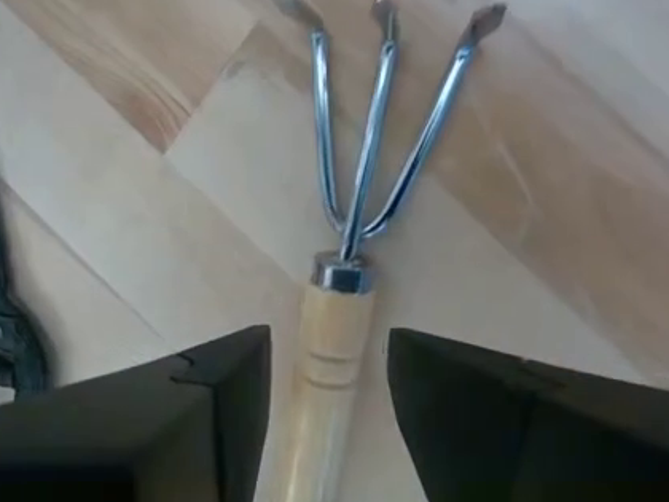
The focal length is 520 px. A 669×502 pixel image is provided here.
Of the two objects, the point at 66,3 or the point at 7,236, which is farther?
the point at 7,236

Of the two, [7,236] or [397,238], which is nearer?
[397,238]

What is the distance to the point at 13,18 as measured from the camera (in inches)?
5.48

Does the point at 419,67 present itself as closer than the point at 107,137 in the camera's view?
Yes

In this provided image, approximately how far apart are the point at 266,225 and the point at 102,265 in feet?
0.182

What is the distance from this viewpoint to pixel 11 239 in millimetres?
157

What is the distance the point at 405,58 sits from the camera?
0.397ft

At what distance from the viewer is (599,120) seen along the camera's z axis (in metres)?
0.116

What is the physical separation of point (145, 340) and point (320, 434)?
0.061 m

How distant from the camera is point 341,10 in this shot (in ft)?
0.398

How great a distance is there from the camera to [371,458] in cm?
14.7

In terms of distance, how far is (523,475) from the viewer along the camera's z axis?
0.213 ft

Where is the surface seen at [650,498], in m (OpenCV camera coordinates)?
(0.027, 0.021, 0.047)

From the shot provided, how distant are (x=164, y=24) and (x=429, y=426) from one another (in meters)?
0.114

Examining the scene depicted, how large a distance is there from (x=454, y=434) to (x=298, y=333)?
0.224 feet

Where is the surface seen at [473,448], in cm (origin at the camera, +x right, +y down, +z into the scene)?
(2.0, 2.8, 7.6)

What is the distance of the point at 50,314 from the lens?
0.160 meters
